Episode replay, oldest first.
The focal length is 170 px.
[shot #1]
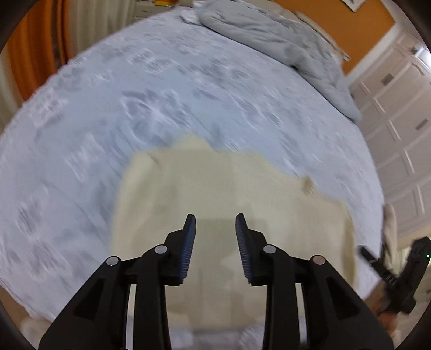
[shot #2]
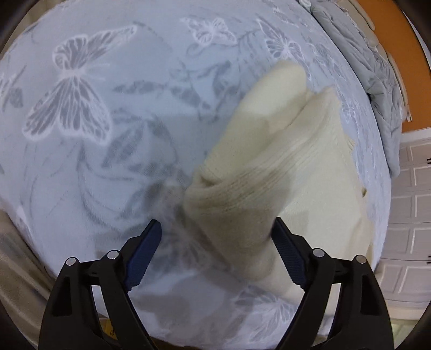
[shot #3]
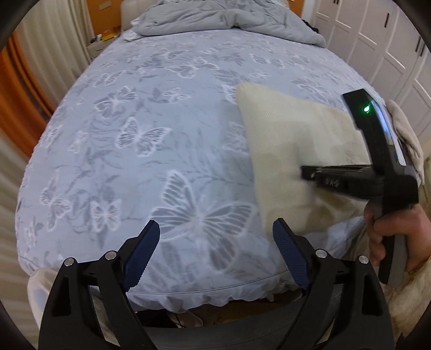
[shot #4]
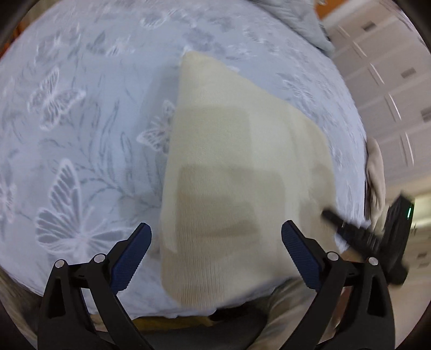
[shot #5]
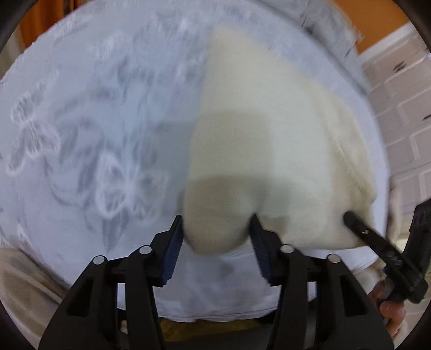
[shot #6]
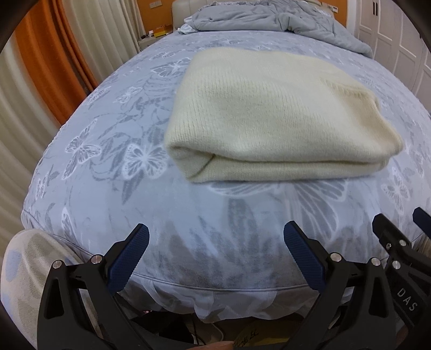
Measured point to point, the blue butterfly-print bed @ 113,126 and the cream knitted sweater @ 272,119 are 238 millimeters apart.
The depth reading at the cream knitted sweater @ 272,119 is 120 millimeters.
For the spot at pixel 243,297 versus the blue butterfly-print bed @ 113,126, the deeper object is the blue butterfly-print bed @ 113,126.
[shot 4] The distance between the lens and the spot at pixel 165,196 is 132 millimeters.
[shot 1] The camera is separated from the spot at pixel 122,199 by 191 millimeters.
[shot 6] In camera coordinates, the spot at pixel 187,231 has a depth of 131 millimeters.
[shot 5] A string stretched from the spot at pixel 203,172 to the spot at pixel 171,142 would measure 53 millimeters.
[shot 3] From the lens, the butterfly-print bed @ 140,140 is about 286 millimeters away.
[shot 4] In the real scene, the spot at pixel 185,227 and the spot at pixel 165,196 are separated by 31 millimeters, point to point.
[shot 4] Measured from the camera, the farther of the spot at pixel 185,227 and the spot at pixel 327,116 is the spot at pixel 327,116.
